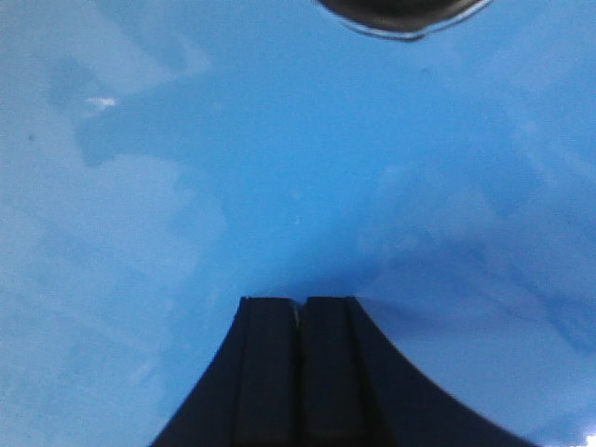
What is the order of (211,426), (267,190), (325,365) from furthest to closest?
(267,190), (325,365), (211,426)

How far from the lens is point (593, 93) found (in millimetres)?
90

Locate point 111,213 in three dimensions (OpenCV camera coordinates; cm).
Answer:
(-4.1, 0.1, 10.3)

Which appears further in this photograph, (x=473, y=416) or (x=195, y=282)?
(x=195, y=282)

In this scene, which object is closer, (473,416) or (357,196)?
(473,416)

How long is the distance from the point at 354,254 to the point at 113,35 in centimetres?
6.9

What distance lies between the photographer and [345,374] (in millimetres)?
75

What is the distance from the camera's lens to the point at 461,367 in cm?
11.5

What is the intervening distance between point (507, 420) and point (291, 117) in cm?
8.7

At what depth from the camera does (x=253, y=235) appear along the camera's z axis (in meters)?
0.10

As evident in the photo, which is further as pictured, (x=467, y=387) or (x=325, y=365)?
(x=467, y=387)

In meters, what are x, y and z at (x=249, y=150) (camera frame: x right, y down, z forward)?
(-0.010, -0.012, 0.096)

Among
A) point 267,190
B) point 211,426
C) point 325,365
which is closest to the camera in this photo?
point 211,426

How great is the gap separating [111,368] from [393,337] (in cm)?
7.0

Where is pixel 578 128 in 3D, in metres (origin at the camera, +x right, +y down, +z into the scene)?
(0.060, -0.017, 0.100)

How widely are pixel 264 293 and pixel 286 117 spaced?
0.138 ft

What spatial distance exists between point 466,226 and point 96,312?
3.49 inches

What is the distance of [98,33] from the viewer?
94 millimetres

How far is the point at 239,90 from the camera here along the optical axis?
94 mm

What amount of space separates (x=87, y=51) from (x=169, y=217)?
3.8 cm

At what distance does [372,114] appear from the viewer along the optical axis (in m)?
0.10

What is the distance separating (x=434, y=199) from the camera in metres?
0.10

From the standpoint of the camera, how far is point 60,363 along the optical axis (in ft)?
0.38
